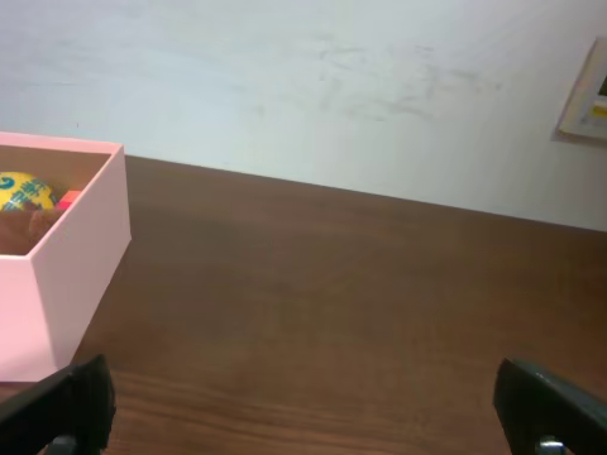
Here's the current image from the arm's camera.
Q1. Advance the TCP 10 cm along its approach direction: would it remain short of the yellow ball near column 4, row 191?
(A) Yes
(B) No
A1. (A)

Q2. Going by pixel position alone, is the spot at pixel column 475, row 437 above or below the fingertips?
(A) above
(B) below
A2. (B)

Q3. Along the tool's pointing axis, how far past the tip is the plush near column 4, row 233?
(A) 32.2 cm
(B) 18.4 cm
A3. (B)

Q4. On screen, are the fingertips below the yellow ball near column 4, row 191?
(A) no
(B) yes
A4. (B)

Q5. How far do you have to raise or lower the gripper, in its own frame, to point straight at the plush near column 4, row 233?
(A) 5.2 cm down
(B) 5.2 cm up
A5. (A)

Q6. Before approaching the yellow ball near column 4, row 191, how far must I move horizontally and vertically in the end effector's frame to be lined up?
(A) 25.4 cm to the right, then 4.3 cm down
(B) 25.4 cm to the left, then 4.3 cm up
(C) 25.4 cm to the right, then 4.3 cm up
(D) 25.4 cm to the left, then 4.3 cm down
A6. (D)

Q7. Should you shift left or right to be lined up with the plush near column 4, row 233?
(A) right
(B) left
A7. (B)

